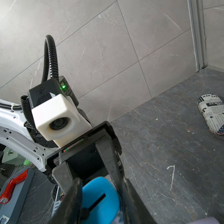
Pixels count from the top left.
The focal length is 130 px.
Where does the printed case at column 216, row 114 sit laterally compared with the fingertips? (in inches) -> I'd say 13.0 in right.
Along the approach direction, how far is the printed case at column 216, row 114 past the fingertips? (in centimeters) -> About 26.8 cm.
